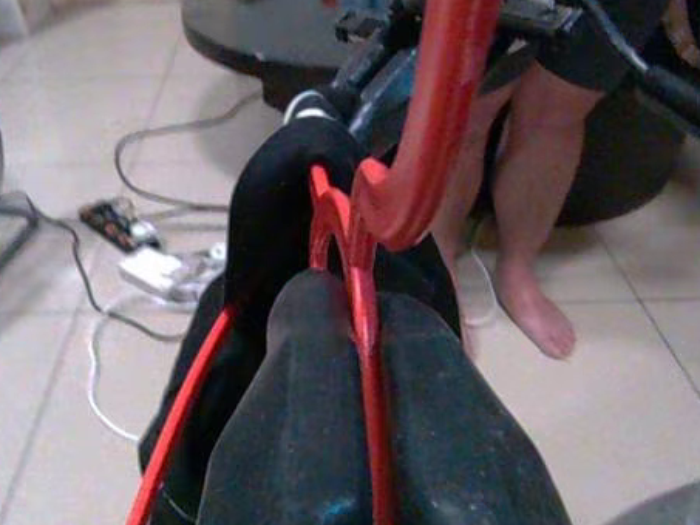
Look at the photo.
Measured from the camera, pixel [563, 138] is 1.031 metres away.
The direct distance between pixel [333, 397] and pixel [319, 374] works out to 0.003 metres.
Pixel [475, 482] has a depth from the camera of 0.058 metres.
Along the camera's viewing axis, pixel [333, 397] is 0.064 metres out.
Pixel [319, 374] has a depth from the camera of 0.066 metres.
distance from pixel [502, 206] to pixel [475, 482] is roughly 1.140 metres
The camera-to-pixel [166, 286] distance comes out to 1.135 metres.
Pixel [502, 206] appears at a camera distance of 1.161 metres.
